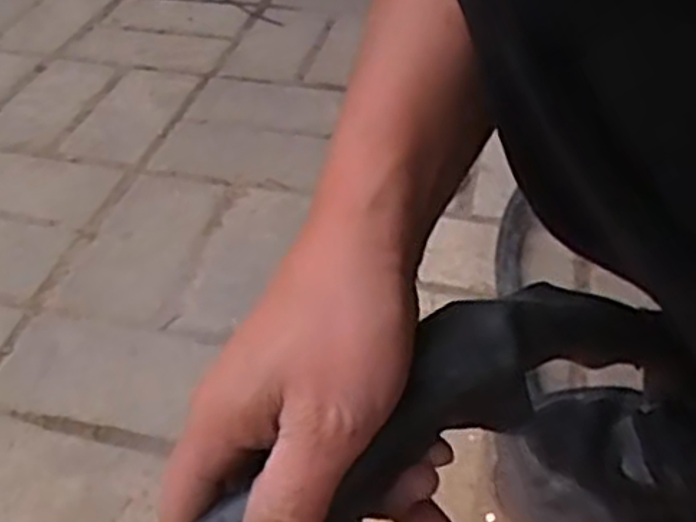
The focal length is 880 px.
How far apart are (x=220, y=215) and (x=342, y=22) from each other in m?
0.415

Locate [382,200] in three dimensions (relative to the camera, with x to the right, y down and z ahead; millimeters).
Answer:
(11, -21, 305)

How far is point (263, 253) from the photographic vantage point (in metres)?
0.724

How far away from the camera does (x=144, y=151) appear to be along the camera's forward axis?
841 millimetres

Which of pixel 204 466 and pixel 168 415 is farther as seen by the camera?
pixel 168 415

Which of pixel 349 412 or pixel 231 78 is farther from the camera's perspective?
pixel 231 78

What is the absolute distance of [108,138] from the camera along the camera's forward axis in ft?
2.781

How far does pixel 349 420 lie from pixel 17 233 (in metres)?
0.541

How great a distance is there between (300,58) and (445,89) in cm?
68.4

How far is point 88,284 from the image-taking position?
68.6cm

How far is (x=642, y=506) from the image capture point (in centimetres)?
48.9

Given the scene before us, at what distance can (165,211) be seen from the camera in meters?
0.763

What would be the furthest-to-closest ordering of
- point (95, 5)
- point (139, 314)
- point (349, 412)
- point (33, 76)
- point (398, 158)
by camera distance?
point (95, 5)
point (33, 76)
point (139, 314)
point (398, 158)
point (349, 412)

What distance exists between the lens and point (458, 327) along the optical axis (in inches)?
13.27

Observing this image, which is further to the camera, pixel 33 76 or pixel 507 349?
pixel 33 76

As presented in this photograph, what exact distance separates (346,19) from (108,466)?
690 millimetres

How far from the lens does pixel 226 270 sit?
710 mm

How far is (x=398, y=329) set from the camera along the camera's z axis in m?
0.289

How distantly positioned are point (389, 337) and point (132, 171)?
1.895ft

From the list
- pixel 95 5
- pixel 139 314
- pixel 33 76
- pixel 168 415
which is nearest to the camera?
pixel 168 415

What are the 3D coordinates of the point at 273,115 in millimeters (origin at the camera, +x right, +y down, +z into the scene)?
(-77, -150, 891)

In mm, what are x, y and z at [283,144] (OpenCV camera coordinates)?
(-63, -114, 847)

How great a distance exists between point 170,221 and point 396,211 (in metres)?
0.481
